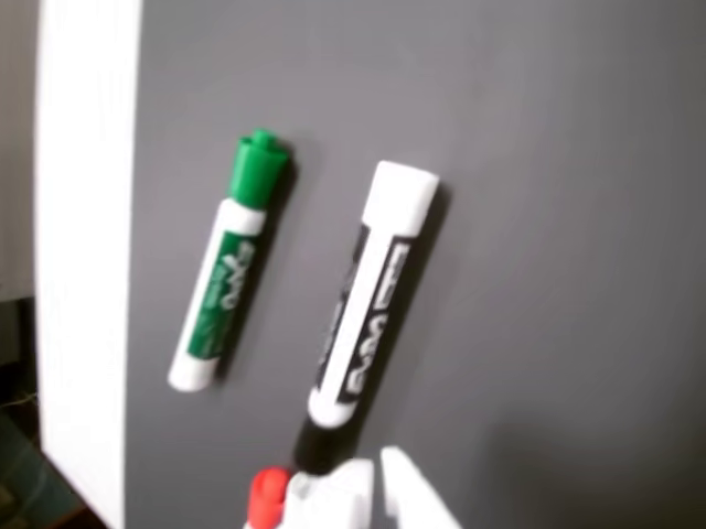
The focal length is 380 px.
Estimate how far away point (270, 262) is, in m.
0.166
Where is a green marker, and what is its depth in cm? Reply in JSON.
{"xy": [260, 159], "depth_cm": 14.3}
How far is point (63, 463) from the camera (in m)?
0.332
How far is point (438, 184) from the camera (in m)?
0.123
